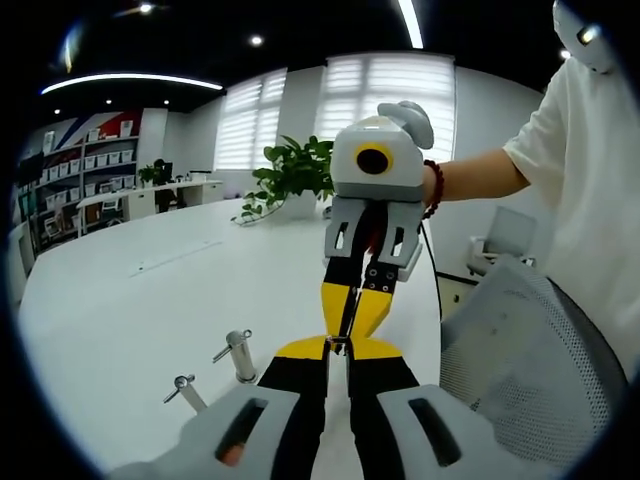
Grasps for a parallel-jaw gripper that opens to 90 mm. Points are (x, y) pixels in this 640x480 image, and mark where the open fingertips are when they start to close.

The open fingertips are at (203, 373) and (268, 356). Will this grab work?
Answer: Yes

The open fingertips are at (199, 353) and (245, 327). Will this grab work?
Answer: No

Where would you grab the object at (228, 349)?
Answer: [[210, 355], [274, 360]]

